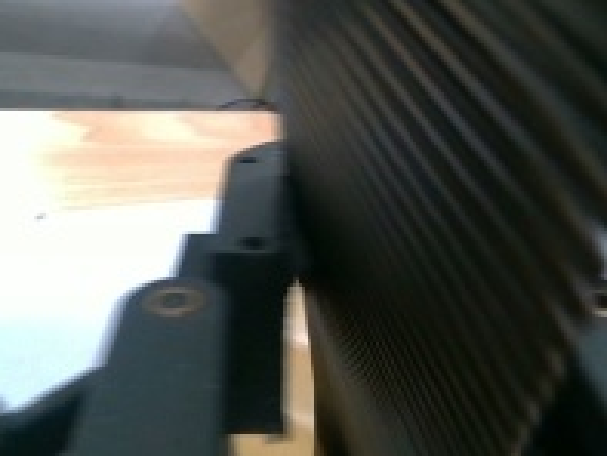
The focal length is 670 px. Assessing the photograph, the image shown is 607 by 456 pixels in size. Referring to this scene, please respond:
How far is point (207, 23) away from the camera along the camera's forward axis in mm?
1996

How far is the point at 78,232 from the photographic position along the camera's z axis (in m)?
0.27

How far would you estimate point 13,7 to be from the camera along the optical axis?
68.34 inches

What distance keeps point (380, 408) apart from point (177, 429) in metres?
0.04

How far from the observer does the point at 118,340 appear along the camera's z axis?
0.226 feet

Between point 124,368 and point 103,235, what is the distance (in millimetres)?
224

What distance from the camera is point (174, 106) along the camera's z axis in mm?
1693

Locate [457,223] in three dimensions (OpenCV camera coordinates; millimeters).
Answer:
(15, -1, 65)

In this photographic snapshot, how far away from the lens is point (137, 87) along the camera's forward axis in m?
1.68

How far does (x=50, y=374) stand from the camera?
0.22 meters

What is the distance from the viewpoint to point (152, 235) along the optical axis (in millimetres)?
291

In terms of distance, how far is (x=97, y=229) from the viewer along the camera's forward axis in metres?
0.28

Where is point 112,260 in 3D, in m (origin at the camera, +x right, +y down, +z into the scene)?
(-0.078, 0.013, 0.268)

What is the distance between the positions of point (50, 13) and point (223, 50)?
0.50 meters

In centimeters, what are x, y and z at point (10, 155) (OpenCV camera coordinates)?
(-14.2, -3.5, 31.5)

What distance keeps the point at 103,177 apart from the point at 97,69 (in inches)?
57.51

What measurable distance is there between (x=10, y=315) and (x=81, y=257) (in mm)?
42
